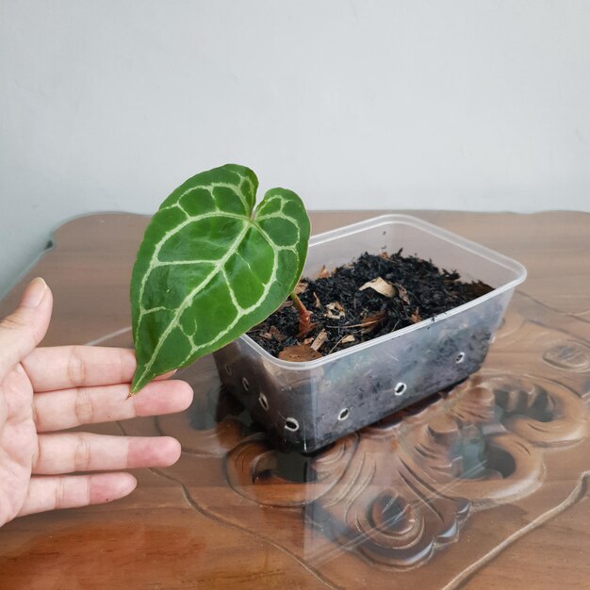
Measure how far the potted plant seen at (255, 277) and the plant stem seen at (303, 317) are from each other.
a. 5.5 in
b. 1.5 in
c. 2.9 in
c.
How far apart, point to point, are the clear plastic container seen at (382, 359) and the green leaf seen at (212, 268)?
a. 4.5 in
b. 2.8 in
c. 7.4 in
a.
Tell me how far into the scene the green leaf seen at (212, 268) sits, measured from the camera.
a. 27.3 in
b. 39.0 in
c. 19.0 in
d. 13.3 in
c.
